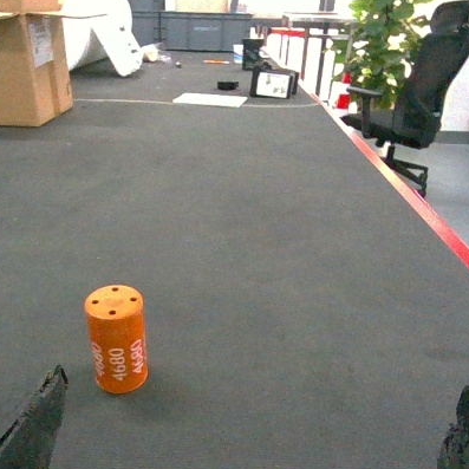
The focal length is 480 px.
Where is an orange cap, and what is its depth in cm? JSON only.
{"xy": [114, 308], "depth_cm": 36.1}
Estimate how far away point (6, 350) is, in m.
0.44
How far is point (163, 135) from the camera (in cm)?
110.7
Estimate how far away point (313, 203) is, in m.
0.78
